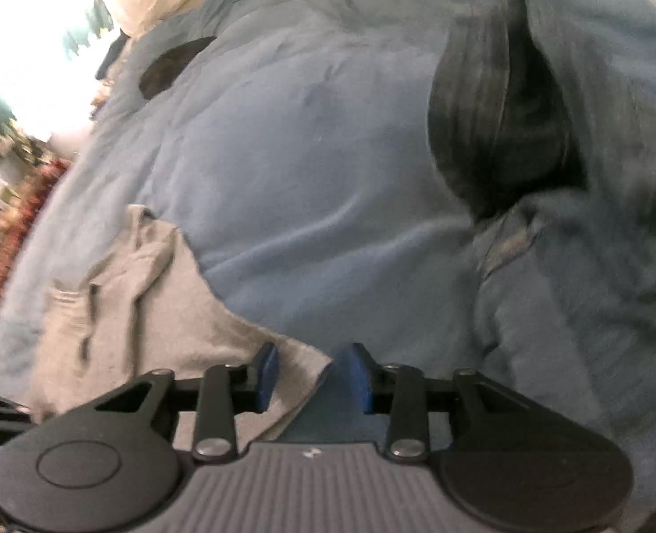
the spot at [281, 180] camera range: 23.9 cm.
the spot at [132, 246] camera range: 28.7 cm.
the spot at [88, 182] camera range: 59.3 cm.
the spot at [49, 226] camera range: 54.6 cm.
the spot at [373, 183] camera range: 22.1 cm.
